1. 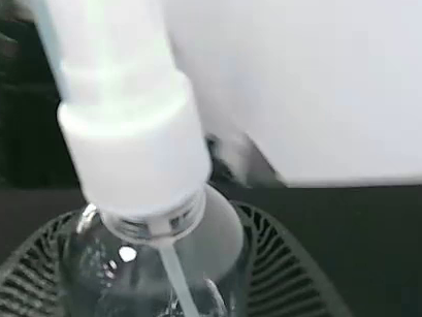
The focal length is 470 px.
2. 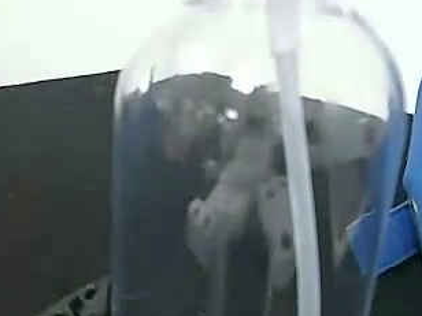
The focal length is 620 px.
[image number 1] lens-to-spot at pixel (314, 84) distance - 91.0 centimeters
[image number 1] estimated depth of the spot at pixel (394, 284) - 36.8 centimeters
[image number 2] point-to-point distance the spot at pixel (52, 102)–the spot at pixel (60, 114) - 1.9 centimeters
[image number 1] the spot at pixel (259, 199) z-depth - 44.2 centimeters
